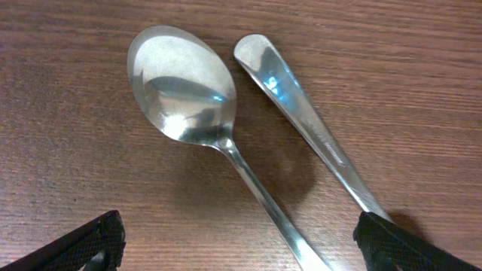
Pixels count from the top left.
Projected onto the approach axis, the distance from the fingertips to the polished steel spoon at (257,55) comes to 0.052 meters.
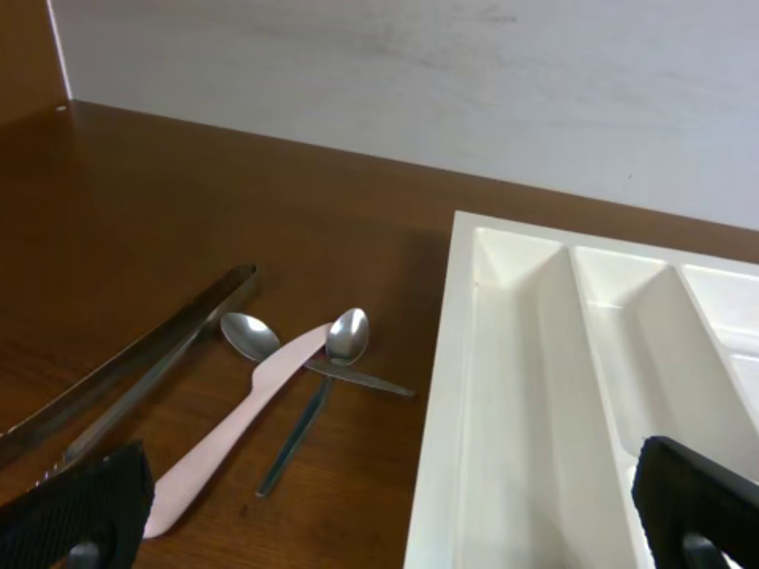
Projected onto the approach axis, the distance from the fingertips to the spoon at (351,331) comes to 0.213 meters.
